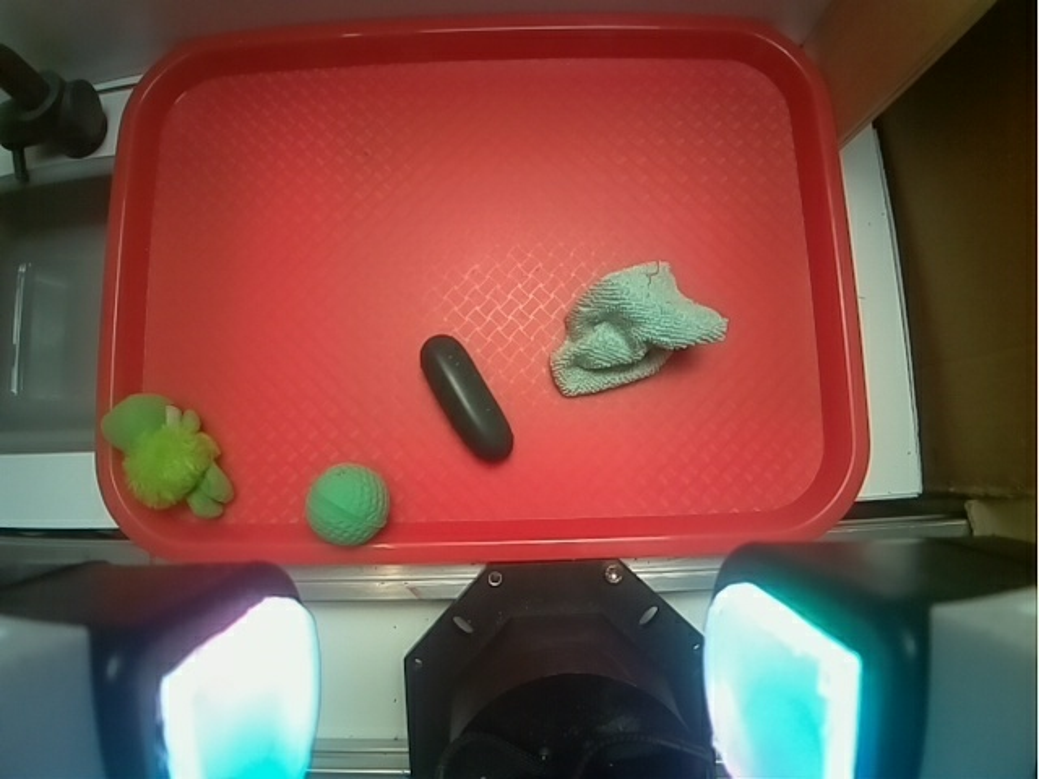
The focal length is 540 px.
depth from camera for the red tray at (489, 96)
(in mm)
294 millimeters
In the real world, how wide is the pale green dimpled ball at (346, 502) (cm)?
3.9 centimeters
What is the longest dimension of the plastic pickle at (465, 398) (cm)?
7.1 centimeters
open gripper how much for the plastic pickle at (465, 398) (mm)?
25 millimeters
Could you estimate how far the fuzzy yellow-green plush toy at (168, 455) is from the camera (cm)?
25.6 centimeters
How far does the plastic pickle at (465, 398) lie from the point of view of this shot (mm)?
264 millimeters
